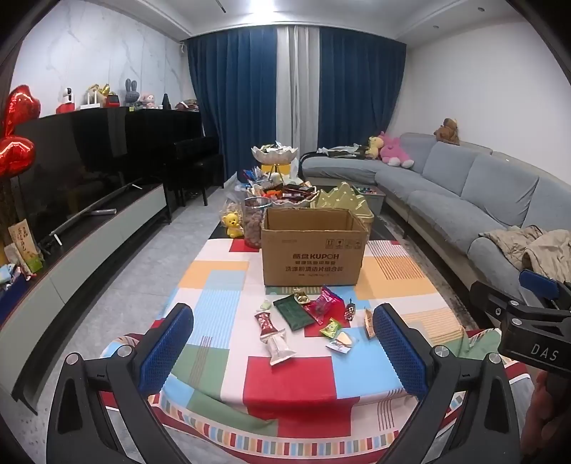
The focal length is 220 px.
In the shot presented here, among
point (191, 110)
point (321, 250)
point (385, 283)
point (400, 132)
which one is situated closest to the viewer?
point (321, 250)

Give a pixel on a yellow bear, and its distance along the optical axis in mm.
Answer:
(232,223), 737 mm

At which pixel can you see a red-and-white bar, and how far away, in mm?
[264,323], 409 mm

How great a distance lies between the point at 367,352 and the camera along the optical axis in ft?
1.174

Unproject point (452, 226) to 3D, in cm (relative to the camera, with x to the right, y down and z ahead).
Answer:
(90.5, -8.5, 91.9)

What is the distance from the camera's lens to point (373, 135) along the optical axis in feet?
8.529

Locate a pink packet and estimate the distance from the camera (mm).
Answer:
(322, 303), 438 mm

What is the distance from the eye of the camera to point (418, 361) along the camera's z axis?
0.199 feet

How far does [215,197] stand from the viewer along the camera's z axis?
251.0 centimetres

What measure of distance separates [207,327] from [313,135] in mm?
2837

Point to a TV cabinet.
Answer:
(89, 235)

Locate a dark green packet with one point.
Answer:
(293, 314)

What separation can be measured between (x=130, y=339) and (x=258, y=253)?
0.436 meters

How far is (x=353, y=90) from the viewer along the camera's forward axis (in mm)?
2323

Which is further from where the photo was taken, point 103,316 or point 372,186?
point 372,186

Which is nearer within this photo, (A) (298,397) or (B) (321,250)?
(A) (298,397)

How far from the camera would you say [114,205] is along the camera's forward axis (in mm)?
1247

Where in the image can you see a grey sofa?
(463, 199)

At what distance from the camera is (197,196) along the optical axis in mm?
2592

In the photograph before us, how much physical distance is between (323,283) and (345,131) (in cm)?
274.2

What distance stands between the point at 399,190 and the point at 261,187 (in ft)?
3.960

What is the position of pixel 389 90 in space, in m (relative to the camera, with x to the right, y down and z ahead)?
(1.480, -2.126, 2.257)

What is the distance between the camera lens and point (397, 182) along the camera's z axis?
5.243 feet
